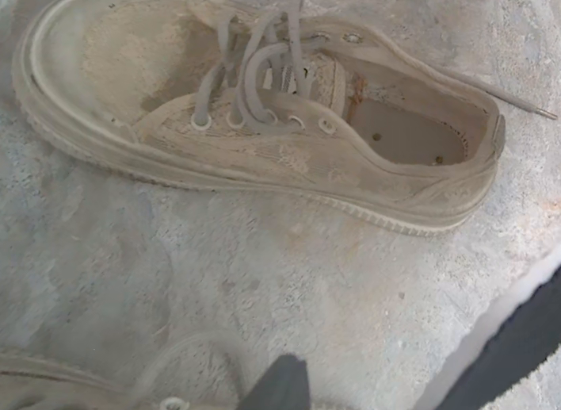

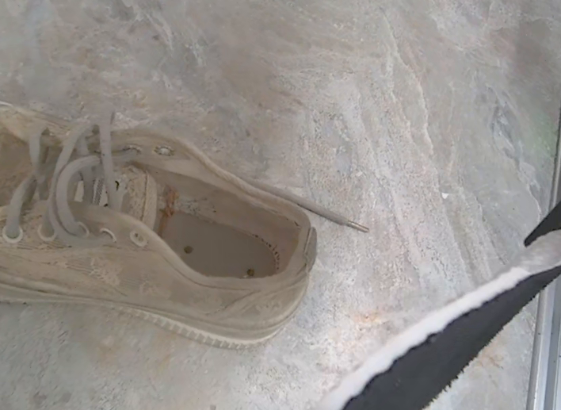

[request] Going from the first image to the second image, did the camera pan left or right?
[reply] right
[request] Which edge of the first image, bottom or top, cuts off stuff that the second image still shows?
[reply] top
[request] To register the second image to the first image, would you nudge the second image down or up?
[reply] up
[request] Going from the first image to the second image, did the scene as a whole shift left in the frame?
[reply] yes
